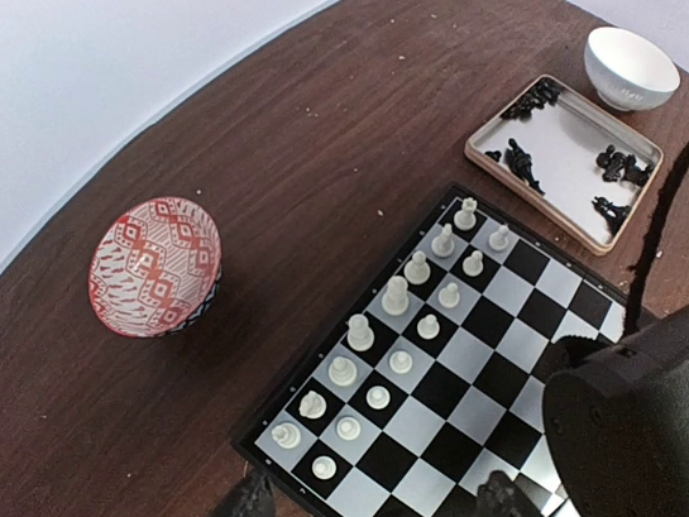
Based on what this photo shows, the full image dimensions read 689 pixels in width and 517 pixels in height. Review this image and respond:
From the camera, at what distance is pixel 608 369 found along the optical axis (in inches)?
3.19

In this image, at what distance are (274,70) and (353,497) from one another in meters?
0.46

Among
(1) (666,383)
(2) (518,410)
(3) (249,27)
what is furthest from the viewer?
(3) (249,27)

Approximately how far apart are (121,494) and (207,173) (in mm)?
308

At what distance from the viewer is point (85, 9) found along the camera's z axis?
1.077ft

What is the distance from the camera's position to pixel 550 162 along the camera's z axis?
0.38m

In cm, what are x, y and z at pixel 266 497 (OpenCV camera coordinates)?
(-2.0, 5.7, 9.1)

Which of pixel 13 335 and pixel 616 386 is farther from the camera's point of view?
pixel 13 335

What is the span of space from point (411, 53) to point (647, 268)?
0.36m

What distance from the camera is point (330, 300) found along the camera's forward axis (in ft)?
1.11

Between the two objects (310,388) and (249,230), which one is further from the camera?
(249,230)

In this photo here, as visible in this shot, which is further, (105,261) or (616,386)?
(105,261)

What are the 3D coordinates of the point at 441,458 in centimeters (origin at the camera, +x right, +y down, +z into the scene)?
(6.5, 13.5, 26.1)

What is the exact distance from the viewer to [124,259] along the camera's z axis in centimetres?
33.6

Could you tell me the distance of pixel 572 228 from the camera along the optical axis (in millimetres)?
339

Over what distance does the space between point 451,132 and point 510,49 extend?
18.2 cm

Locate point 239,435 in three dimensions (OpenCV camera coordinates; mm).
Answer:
(-77, 127, 283)

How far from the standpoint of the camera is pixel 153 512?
0.888 ft

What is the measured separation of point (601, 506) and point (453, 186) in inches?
11.93

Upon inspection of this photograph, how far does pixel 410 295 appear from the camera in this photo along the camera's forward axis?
12.46 inches

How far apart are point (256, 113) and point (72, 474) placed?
403mm

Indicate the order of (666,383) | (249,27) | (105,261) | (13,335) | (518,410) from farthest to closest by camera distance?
1. (249,27)
2. (13,335)
3. (105,261)
4. (518,410)
5. (666,383)

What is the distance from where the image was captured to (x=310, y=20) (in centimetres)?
52.5
